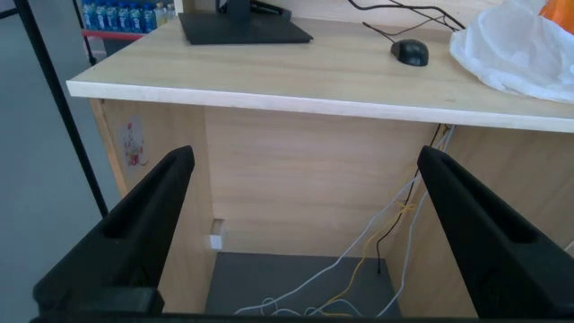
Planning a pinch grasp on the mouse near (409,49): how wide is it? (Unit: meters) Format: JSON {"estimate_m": 0.061}
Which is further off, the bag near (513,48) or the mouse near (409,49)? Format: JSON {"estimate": "mouse"}
